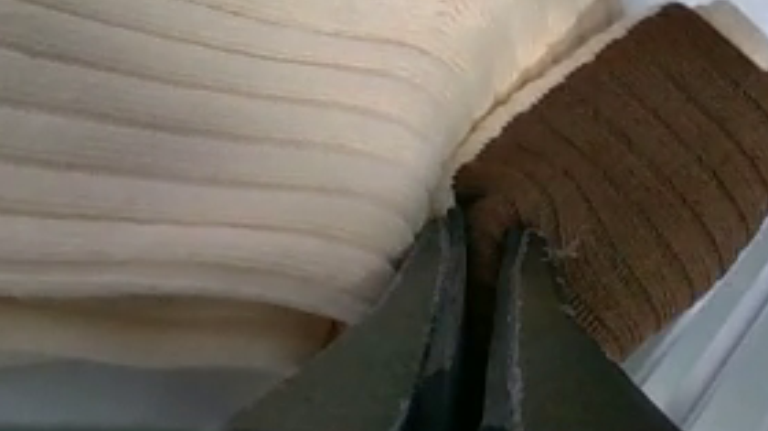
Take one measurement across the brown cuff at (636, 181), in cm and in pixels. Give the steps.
True span ~ 3.7 cm
Opposite edges: (548, 93), (725, 270)
Apparent span = sqrt((725 - 548)**2 + (270 - 93)**2) = 250 px
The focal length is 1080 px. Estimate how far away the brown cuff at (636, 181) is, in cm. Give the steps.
Distance = focal length * true span / apparent span = 1080 * 3.7 / 250 = 16.0 cm
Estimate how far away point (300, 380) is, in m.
0.091
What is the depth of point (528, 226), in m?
0.149
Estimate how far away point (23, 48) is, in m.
0.114
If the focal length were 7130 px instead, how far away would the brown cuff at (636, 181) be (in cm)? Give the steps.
Distance = focal length * true span / apparent span = 7130 * 3.7 / 250 = 105.5 cm
